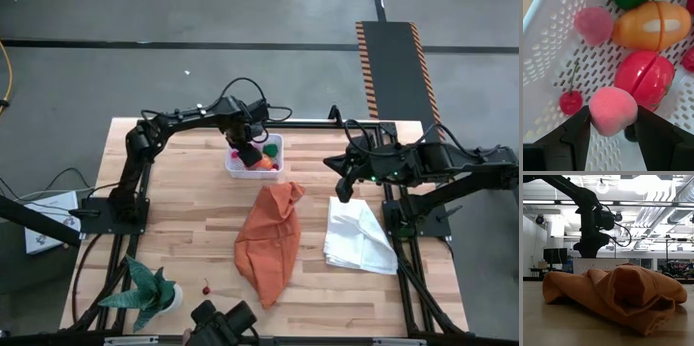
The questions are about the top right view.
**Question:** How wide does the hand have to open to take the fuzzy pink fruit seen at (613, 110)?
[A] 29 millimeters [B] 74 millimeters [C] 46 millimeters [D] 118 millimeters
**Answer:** [A]

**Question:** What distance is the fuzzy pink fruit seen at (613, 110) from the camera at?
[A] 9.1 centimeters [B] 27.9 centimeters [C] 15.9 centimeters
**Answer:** [A]

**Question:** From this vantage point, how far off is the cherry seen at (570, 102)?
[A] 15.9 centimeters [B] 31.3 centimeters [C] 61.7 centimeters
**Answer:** [A]

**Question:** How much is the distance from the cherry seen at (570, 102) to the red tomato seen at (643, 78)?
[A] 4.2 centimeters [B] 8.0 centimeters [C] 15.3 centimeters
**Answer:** [B]

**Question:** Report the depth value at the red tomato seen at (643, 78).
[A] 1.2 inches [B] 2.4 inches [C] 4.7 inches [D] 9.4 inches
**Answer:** [C]

